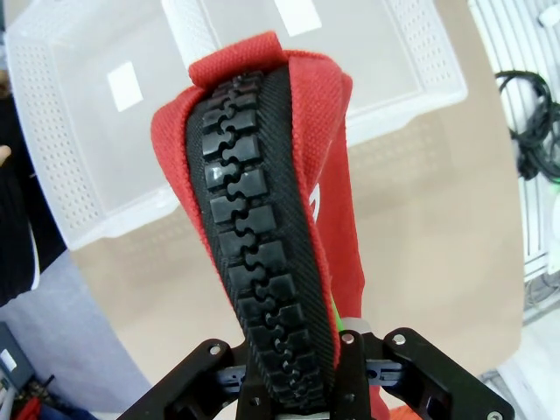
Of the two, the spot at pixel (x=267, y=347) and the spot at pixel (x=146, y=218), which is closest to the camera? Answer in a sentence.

Looking at the spot at pixel (x=267, y=347) and the spot at pixel (x=146, y=218), what sits nearer the lens is the spot at pixel (x=267, y=347).

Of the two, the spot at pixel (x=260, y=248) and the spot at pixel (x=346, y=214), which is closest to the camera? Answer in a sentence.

Looking at the spot at pixel (x=260, y=248) and the spot at pixel (x=346, y=214), what sits nearer the lens is the spot at pixel (x=260, y=248).

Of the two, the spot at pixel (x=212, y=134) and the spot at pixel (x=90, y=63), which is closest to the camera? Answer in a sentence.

Looking at the spot at pixel (x=212, y=134) and the spot at pixel (x=90, y=63), what sits nearer the lens is the spot at pixel (x=212, y=134).

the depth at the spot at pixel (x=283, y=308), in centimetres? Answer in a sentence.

The z-distance from the camera to the spot at pixel (x=283, y=308) is 6.9 cm.

